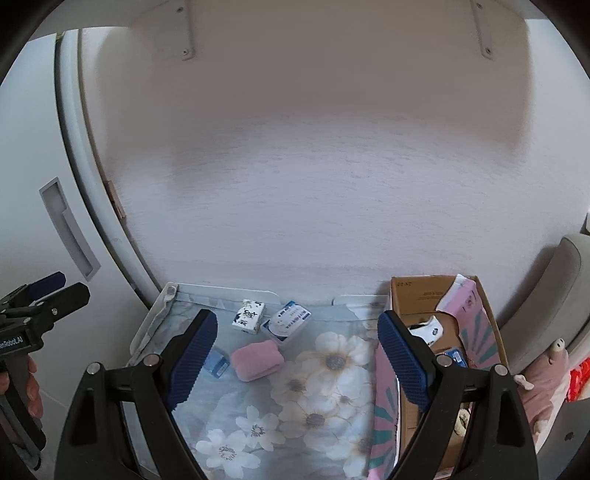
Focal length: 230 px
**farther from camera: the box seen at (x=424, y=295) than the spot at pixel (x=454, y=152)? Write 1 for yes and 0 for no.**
1

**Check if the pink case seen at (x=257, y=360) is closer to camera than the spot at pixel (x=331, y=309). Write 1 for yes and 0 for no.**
1

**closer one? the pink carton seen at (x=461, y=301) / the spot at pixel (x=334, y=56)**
The spot at pixel (x=334, y=56).

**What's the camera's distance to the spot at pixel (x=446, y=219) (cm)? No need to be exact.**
29 centimetres.

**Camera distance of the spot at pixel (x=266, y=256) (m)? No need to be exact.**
0.38 metres.

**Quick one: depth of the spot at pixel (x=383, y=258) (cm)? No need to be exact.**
34 centimetres.

